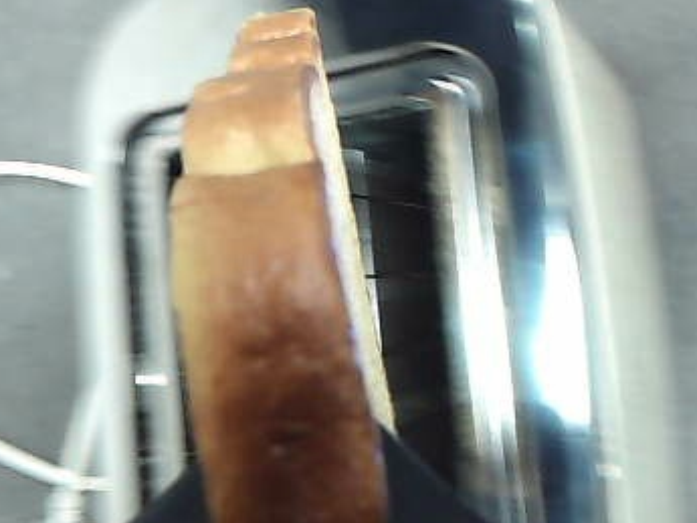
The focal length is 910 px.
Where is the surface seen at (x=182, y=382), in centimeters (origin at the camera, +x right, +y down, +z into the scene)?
(-5.2, 3.8, 28.4)

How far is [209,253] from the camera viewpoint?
0.290 ft

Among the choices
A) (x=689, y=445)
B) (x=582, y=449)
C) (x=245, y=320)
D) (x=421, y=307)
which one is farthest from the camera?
(x=689, y=445)

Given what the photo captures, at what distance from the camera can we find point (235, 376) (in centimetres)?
8.7

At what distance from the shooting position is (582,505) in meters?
0.231

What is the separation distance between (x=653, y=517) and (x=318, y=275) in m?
0.252

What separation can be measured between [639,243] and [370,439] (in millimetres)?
291

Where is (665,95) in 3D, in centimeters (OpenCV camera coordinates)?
(13.3, -7.0, 39.2)

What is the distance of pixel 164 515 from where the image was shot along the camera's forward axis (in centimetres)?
9.4

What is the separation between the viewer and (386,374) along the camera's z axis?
0.266 m

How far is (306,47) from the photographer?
0.137 m

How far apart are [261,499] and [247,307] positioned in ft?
0.060

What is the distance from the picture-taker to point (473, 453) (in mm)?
240

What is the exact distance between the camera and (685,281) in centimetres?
39.0

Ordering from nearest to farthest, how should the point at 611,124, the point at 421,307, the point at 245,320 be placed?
the point at 245,320, the point at 421,307, the point at 611,124

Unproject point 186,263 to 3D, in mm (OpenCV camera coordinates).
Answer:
(-16, 0, 89)

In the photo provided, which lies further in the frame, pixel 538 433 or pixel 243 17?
pixel 243 17

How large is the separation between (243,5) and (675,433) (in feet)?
0.833

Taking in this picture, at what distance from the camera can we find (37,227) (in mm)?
532

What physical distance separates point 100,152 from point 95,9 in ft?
0.847

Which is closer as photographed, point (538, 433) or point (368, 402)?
point (368, 402)

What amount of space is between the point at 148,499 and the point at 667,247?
0.780 ft

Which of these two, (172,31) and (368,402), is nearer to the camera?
(368,402)
